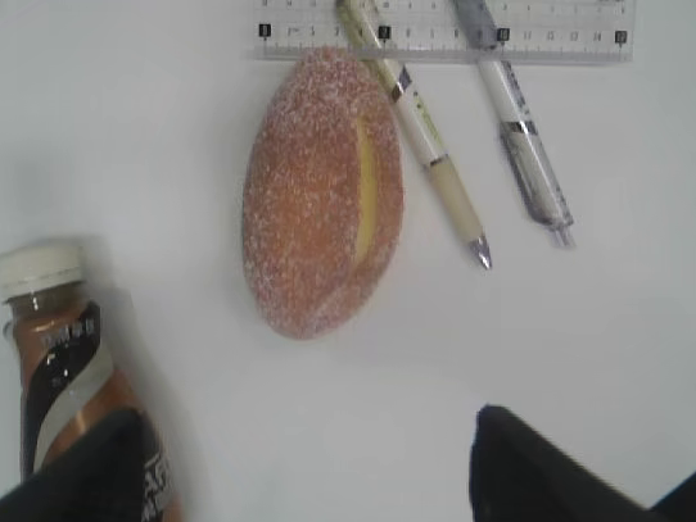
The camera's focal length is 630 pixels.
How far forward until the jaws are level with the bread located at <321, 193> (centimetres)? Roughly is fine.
12
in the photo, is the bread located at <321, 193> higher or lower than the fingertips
higher
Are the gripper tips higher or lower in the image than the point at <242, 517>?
higher
